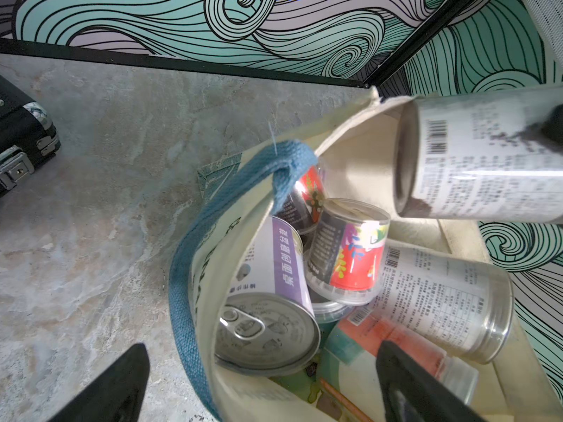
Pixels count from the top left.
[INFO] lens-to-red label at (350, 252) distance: 18.6 cm
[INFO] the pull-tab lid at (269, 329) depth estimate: 14.4 cm
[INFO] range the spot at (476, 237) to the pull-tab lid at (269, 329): 26.2 cm
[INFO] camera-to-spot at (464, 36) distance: 56.6 cm
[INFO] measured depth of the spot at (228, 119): 37.9 cm
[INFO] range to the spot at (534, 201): 14.2 cm
